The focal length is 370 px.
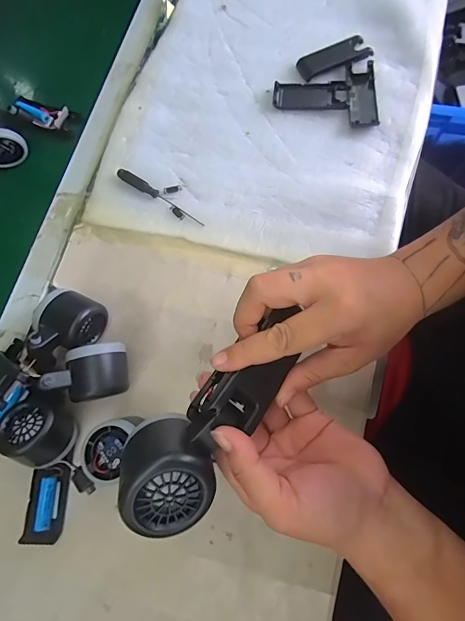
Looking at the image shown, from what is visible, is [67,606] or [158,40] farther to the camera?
[158,40]

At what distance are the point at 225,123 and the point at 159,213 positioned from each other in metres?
0.158

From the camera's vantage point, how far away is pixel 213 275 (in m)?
0.454

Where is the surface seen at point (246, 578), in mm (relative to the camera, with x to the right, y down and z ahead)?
(18, 264, 394)

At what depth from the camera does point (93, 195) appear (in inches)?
19.45

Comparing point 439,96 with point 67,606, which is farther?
point 439,96

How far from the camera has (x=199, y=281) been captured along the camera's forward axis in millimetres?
455

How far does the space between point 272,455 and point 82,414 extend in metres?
0.255

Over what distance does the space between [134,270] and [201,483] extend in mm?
293

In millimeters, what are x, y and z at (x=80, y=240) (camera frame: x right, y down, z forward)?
(-188, -92, 492)

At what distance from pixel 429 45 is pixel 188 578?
0.702 metres

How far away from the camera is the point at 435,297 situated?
26.2cm

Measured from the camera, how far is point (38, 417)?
0.409 m

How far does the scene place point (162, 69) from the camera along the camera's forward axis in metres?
0.514

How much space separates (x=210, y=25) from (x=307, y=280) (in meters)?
0.500

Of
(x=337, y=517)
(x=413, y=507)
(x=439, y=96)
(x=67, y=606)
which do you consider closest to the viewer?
(x=337, y=517)

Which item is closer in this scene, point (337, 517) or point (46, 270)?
point (337, 517)

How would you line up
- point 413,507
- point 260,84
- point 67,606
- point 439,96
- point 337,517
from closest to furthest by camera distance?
point 337,517, point 413,507, point 67,606, point 260,84, point 439,96

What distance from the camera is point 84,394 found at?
40.3cm

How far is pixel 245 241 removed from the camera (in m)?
0.455

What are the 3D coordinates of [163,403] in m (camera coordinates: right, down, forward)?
(-0.072, 0.099, 0.433)

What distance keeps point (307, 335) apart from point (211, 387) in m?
0.078

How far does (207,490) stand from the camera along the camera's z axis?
24.7 cm
